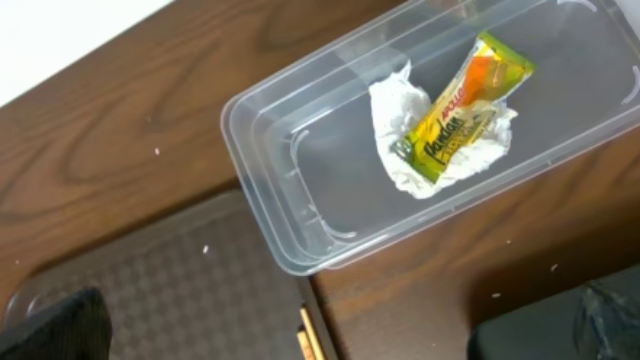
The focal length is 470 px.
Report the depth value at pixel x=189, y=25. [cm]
46.3 centimetres
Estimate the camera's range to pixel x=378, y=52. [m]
0.360 metres
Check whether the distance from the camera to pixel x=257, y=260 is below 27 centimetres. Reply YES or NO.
NO
